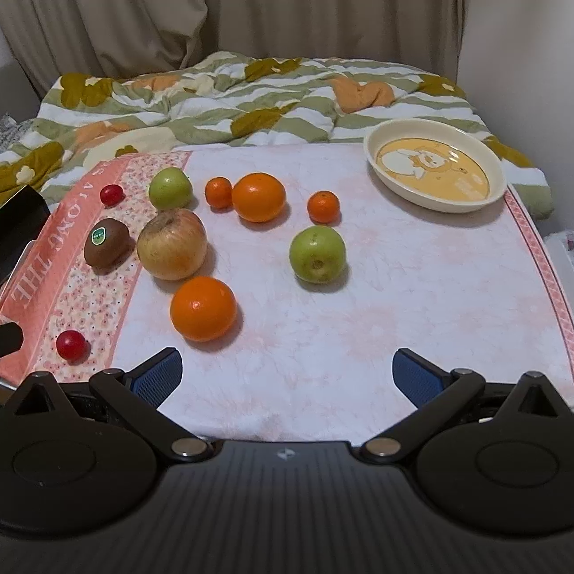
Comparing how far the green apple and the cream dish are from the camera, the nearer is the green apple.
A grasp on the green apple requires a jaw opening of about 2 inches.
